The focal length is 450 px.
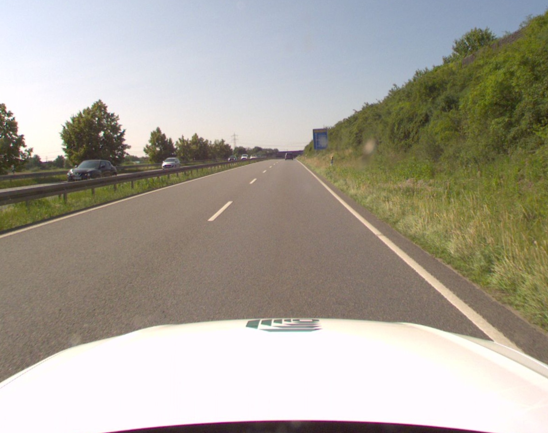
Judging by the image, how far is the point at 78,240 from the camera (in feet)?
26.9

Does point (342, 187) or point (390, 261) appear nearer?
point (390, 261)

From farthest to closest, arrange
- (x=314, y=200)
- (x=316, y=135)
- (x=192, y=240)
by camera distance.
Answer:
(x=316, y=135) > (x=314, y=200) > (x=192, y=240)

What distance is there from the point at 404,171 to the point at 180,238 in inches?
555

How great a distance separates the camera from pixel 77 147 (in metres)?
47.2

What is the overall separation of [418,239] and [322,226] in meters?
2.28

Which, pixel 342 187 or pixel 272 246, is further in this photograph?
pixel 342 187

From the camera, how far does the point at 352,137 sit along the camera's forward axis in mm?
44572

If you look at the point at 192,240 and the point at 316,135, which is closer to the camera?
the point at 192,240

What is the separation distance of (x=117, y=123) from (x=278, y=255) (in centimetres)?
4892

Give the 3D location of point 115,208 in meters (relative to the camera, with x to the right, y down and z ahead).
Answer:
(-4.51, -0.26, 12.83)

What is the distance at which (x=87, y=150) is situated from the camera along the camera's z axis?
46.4m

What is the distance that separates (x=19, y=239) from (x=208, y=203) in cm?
595

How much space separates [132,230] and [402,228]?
5277 millimetres

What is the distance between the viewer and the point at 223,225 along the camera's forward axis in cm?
952

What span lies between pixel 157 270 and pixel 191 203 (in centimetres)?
772

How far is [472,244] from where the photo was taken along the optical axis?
6.20m

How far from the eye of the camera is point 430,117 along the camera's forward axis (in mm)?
19691

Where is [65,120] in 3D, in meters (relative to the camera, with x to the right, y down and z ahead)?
(-22.31, -10.18, 46.96)

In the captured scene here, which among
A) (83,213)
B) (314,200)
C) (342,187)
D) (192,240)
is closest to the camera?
(192,240)

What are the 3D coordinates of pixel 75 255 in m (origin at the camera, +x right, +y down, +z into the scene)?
(-3.04, 0.56, 7.04)

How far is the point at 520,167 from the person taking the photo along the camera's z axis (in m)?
12.7

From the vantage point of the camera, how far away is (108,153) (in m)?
47.0
